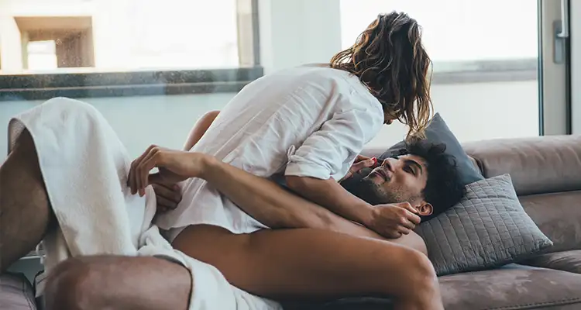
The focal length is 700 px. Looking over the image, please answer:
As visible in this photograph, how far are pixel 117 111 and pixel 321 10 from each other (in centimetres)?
96

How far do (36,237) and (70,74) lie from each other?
55.8 inches

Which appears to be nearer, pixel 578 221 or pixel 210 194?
pixel 210 194

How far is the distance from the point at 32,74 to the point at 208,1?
759 mm

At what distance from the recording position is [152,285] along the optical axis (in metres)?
1.33

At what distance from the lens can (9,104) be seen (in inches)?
102

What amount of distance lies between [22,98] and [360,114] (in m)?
1.49

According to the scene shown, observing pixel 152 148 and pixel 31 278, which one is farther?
pixel 31 278

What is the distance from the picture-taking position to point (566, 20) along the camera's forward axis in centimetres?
334

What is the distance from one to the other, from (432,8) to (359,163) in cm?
139

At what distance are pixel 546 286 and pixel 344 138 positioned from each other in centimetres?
67

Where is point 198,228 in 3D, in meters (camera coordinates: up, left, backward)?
(-0.17, 0.21, -1.62)

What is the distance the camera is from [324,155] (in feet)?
5.36

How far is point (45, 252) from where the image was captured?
146 cm

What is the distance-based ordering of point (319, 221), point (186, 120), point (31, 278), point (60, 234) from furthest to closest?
point (186, 120)
point (31, 278)
point (319, 221)
point (60, 234)

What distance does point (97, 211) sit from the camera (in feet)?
4.63

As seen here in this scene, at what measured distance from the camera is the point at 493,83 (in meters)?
3.42

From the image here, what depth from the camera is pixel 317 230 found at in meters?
1.60

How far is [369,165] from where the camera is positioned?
85.1 inches

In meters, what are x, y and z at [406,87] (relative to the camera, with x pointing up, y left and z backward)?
(0.18, -0.30, -1.83)

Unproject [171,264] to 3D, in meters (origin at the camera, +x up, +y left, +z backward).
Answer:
(-0.22, 0.24, -1.41)

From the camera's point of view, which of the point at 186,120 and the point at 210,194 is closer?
the point at 210,194

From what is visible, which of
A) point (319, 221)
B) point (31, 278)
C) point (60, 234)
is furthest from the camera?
point (31, 278)
